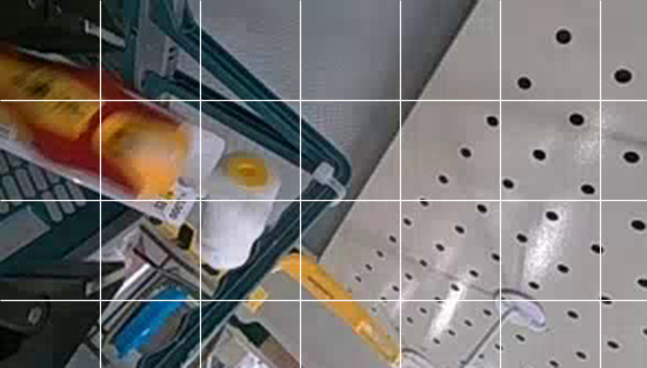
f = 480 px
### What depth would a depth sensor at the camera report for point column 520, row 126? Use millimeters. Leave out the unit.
239

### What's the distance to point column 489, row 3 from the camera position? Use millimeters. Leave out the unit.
209

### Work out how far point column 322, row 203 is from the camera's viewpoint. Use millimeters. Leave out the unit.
204

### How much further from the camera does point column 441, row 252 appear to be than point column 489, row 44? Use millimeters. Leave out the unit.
121

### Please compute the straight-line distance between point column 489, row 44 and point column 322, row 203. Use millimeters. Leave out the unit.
109

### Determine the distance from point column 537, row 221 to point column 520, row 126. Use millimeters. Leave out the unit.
64

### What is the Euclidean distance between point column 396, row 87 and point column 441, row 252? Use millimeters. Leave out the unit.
122

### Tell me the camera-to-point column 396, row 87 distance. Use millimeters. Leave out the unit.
308

